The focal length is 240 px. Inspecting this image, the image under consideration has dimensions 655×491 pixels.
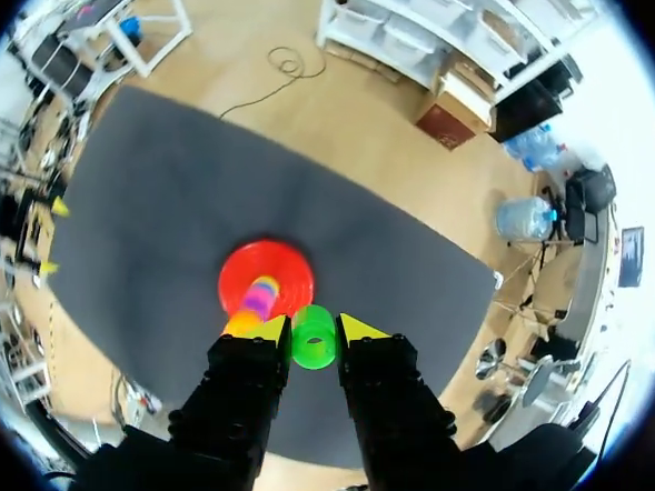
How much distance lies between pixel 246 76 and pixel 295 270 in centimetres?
140.2

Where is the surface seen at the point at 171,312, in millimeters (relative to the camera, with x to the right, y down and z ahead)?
(-317, 143, 392)

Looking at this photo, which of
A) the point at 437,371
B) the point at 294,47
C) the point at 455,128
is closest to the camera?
the point at 437,371

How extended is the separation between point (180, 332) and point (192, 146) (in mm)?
389

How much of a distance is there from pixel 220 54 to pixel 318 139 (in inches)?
40.08

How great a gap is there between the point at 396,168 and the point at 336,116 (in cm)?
46.0

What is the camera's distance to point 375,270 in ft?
1.485

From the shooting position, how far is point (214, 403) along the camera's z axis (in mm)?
52

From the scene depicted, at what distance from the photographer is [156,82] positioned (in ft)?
3.406

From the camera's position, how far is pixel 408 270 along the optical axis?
1.520ft

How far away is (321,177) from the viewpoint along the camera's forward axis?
1.434ft

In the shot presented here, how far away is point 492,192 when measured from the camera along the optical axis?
136.2 cm

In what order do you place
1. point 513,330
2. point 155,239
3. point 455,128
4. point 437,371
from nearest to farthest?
point 155,239 < point 437,371 < point 455,128 < point 513,330

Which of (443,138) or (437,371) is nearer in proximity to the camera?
(437,371)

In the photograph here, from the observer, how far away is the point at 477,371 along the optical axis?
4.619ft

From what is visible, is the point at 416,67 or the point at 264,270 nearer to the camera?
the point at 264,270

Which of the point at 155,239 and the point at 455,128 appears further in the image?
the point at 455,128

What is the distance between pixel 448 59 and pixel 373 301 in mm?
1545

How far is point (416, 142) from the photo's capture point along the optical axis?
127.0 cm

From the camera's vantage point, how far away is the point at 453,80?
0.902 metres

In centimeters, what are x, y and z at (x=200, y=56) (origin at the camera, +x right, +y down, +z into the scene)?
(-90.5, -134.8, 108.2)

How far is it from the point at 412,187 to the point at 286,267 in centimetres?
109.1

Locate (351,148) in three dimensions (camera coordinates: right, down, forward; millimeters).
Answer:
(137, -536, 1218)
